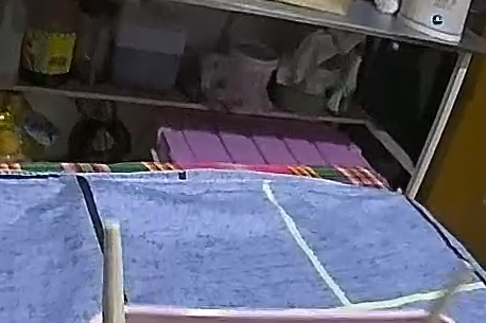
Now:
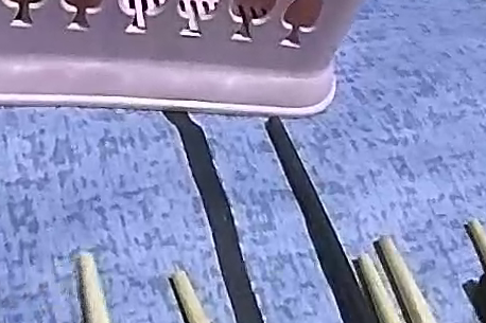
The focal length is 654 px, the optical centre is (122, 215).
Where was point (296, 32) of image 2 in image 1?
out of view
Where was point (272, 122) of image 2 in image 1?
out of view
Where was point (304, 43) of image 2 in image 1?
out of view
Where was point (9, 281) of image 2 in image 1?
out of view
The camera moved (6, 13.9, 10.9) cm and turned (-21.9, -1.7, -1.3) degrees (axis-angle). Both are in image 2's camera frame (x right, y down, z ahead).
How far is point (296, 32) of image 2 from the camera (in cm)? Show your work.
Match in image 1: out of view, so can't triangulate
Depth by eye ≈ 16.2 cm
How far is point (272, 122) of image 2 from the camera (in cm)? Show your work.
Match in image 1: out of view, so can't triangulate
Depth by eye ≈ 17.5 cm
